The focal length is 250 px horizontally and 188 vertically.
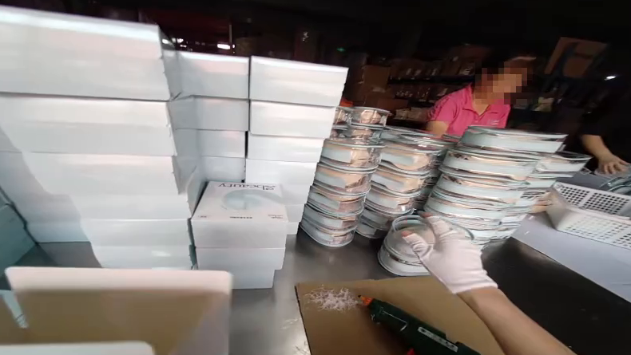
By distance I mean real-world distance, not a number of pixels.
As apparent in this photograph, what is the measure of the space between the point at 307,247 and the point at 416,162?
1.231ft

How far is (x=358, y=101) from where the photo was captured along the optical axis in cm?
585.6

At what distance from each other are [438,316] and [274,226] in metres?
0.338

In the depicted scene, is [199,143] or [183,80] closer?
[183,80]

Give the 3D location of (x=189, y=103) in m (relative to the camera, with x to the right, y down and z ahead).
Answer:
(-0.193, -0.146, 0.397)

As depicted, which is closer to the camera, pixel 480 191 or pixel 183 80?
pixel 183 80

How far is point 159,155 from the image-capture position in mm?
257

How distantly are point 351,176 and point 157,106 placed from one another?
365 millimetres

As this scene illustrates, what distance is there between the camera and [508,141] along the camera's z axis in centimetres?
52.0

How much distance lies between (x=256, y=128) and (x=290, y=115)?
64 mm

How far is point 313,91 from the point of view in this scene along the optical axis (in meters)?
0.408

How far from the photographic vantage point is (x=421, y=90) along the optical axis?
556.1cm

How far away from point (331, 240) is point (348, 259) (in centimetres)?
10.0

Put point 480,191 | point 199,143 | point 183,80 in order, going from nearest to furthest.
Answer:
point 183,80 < point 199,143 < point 480,191

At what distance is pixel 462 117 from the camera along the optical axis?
4.280 ft

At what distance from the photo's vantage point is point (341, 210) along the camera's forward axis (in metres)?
0.553

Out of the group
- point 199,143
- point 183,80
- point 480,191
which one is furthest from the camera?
point 480,191

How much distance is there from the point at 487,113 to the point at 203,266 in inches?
58.66

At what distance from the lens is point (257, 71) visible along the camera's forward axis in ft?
1.253

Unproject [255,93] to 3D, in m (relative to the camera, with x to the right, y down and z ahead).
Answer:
(-0.090, -0.161, 0.397)

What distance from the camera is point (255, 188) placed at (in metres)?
0.478

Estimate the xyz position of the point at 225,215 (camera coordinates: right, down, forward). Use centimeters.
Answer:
(-13.4, 7.4, 35.7)
